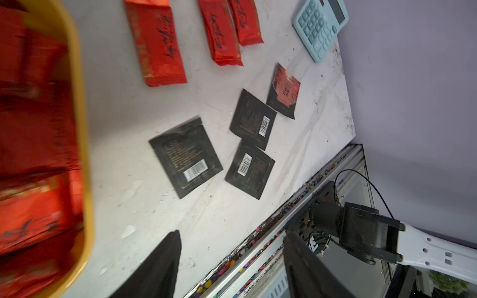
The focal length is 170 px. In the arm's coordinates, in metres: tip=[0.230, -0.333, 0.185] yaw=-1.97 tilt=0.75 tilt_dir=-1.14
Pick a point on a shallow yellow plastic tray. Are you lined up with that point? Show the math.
Shallow yellow plastic tray: pixel (47, 17)
Going straight down, the gripper lands at: (171, 191)
Error right in the image ≈ -0.113 m
Error up in the image ≈ 0.155 m
Image right, in the arm's axes = (cos(yaw), sin(yaw)) = (cos(-1.97), sin(-1.97)) = (-0.389, -0.921)
Image up, in the arm's axes = (-sin(yaw), cos(yaw)) = (0.921, -0.389)
Move = error right × image right + error up × image up = -0.113 × (-0.389, -0.921) + 0.155 × (0.921, -0.389) = (0.187, 0.044) m
New position = tip + move = (0.230, -0.333) + (0.187, 0.044) = (0.417, -0.289) m
Length of the move = √(0.187² + 0.044²) = 0.192 m
Lined up (within 0.02 m)? 0.192 ≥ 0.02, so no
